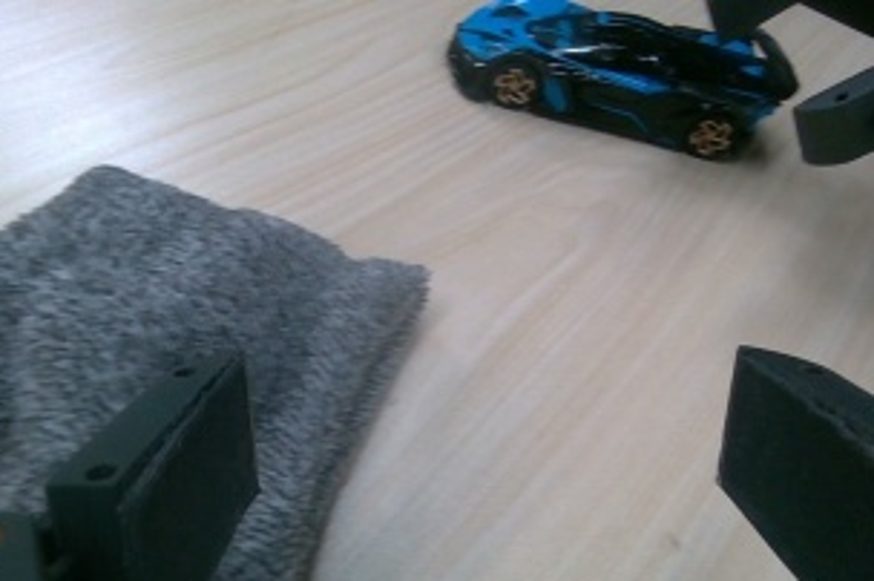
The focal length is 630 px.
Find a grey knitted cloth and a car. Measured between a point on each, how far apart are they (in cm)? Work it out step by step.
Grey knitted cloth: at (133, 280), depth ≈ 14.4 cm
Car: at (679, 87), depth ≈ 26.2 cm
Difference in the image plane ≈ 19.8 cm
Depth difference = 26.2 − 14.4 = 11.8 cm
Distance = √(difference in the image plane² + depth difference²) = √(19.8² + 11.8²) = 23.0 cm
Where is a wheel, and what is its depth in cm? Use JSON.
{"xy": [516, 84], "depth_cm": 27.0}
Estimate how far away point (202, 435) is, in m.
0.079
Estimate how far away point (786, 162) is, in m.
0.292
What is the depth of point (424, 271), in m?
0.185
